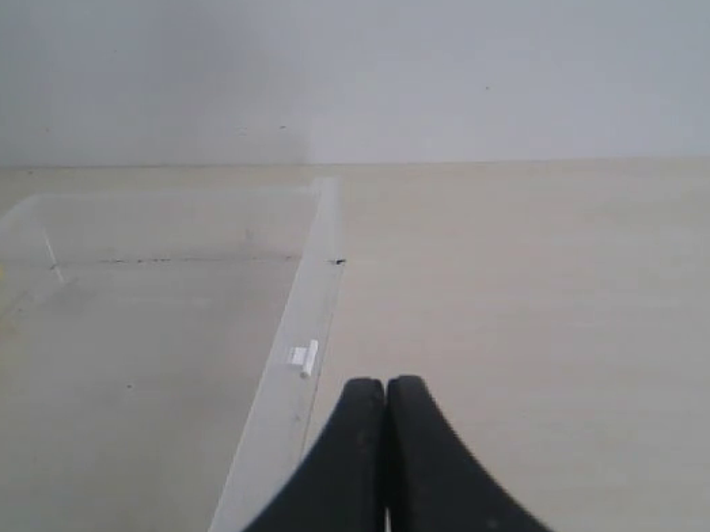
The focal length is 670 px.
Which lies at a shorter distance from the camera: the spot at column 562, row 474 or the spot at column 690, row 135? The spot at column 562, row 474
I'd like the distance from the camera to the spot at column 72, row 18. (in cm) 63.9 cm
The spot at column 485, row 270 or the spot at column 372, row 84, which one's closer? The spot at column 485, row 270
how far is the spot at column 485, row 270 from the spot at column 625, row 453 in real life
(in cm) 18.8 cm
Tell me the distance between the camera and the spot at column 625, row 453. (in cm) 34.6 cm
what is distance of the spot at column 288, row 421 to the camera
(in cm) 33.7 cm
Kindly provide the distance between the spot at column 562, row 474 and the spot at column 690, row 135. (in cm) 46.3 cm
Find the real distance, not the image one, between the spot at column 372, row 84 and the spot at column 288, row 421. (in cm) 41.2 cm
